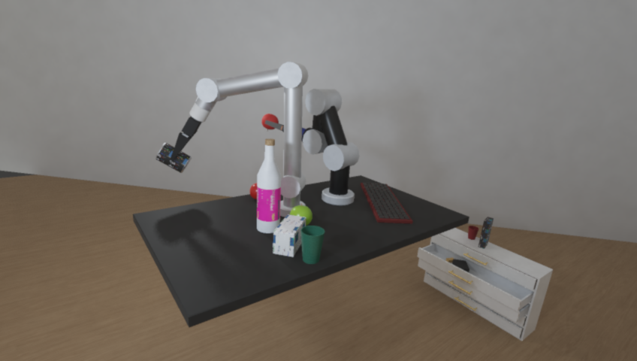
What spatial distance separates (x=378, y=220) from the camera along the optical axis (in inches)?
49.30

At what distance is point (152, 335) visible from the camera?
1.901m

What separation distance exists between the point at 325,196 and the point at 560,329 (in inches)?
73.64

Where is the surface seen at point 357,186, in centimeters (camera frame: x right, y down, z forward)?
(18.8, 3.1, 164.2)

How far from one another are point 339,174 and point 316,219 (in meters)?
0.228

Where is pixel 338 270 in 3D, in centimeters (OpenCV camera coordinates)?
(5.7, 25.5, 97.7)

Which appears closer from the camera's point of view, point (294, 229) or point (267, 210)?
point (294, 229)

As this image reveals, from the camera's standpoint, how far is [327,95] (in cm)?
134.3

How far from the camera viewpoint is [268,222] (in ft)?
3.641

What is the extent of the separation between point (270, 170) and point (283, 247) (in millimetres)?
243

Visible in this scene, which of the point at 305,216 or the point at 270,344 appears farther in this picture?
the point at 270,344

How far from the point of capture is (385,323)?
2107 millimetres

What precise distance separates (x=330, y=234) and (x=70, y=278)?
2.166 meters

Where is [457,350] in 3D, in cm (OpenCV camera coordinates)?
(78.3, 95.6, 193.1)

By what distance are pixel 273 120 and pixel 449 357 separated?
1.578 meters

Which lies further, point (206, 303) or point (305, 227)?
point (305, 227)

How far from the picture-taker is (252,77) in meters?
1.153

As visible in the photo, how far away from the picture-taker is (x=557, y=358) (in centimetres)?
192.2

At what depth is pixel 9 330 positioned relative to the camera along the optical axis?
73.84 inches

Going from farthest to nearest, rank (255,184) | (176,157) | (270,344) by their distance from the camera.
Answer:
(270,344) → (255,184) → (176,157)

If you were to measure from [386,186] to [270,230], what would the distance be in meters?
0.699

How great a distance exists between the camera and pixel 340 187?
4.586 feet

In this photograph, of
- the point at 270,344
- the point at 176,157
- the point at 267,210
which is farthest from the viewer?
the point at 270,344
